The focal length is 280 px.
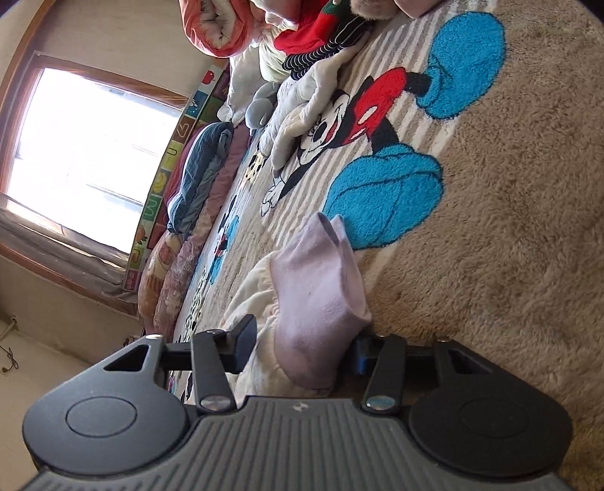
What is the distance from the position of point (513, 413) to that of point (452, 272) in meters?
0.071

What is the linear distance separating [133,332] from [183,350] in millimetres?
2299

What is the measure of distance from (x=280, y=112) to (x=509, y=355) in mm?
504

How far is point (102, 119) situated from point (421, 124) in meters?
2.045

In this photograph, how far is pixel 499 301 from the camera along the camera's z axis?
81 millimetres

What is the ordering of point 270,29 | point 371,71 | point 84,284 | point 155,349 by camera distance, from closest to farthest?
1. point 155,349
2. point 371,71
3. point 270,29
4. point 84,284

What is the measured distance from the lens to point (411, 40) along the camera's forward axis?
192mm

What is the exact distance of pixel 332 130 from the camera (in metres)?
0.295

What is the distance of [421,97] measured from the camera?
0.524 ft

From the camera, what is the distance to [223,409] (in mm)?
54

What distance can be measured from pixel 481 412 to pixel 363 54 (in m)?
0.376

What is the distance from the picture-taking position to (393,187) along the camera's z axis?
16.0 centimetres

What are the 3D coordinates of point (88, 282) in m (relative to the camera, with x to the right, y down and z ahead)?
(-1.451, 0.190, 1.539)

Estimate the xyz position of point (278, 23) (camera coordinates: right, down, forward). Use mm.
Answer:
(-41, -457, 418)

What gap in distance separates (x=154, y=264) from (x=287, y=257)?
4.739 feet

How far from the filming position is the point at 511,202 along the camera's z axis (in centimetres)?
8.4

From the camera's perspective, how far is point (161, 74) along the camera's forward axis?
131.5 centimetres

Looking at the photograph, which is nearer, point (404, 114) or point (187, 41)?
point (404, 114)

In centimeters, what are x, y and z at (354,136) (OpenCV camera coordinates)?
(5.2, -10.9, 24.1)

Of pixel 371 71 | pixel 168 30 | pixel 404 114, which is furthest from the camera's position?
pixel 168 30

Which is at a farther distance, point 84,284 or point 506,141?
point 84,284

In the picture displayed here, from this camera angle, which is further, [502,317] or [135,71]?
[135,71]

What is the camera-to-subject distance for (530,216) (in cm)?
7.5
